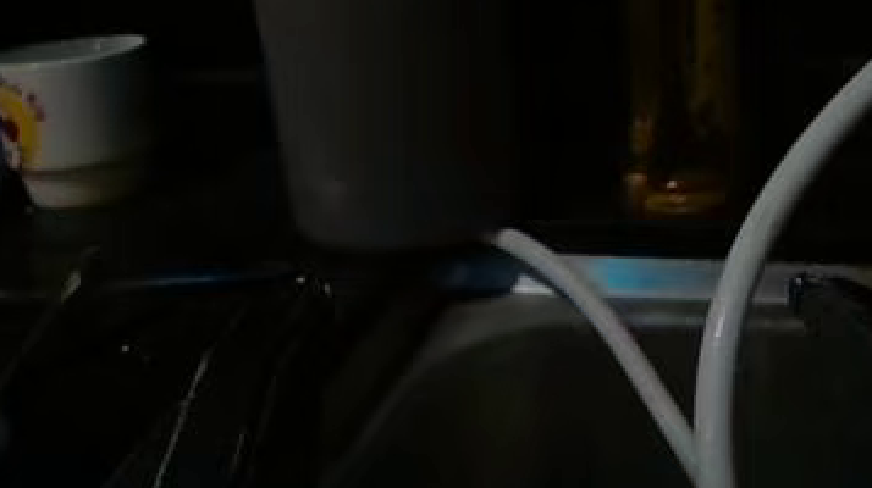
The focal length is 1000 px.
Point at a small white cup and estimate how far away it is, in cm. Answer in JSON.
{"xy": [69, 96], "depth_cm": 51.3}
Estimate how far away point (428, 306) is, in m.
0.440
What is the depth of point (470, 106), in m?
0.426
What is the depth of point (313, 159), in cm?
43.7
